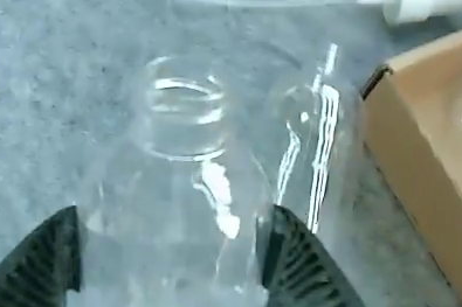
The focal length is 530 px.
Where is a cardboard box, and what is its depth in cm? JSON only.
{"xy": [414, 132], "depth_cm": 19.2}
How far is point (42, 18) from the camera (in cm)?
24.4
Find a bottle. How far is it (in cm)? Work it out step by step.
Position in the image: (312, 109)
Opposite edges: (267, 154), (359, 157)
Apparent size = √((359 − 267)² + (157 − 154)²) = 92 px
Physical size ≈ 4.0 cm
Depth = focal length × physical size / apparent size = 530 × 4.0 / 92 = 23.0 cm
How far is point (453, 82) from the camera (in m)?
0.243
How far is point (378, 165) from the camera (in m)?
0.223
